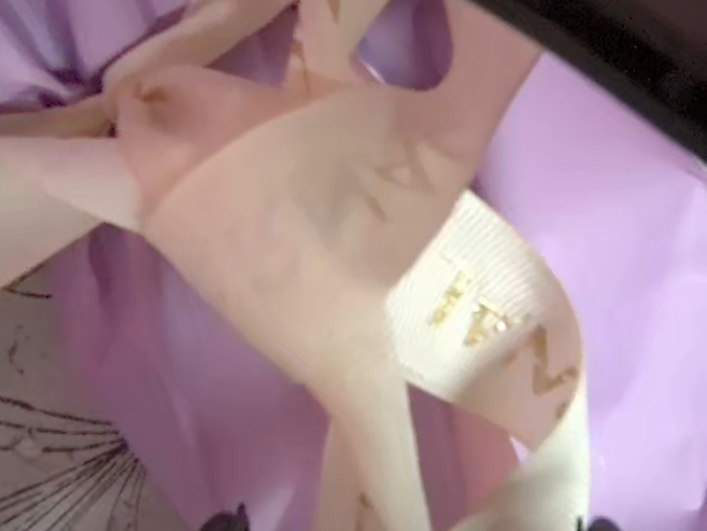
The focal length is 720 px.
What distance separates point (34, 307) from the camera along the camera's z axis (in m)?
0.129

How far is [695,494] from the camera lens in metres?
0.143

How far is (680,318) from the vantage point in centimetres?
13.6

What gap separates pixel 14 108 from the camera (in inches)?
4.14

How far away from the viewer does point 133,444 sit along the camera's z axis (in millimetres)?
132

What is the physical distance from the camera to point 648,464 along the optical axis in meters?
0.139

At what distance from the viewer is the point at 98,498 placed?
133 mm

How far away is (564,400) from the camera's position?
10.1cm

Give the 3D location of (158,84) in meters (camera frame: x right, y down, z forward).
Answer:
(-0.027, -0.024, 0.102)

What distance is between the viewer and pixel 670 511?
0.142m
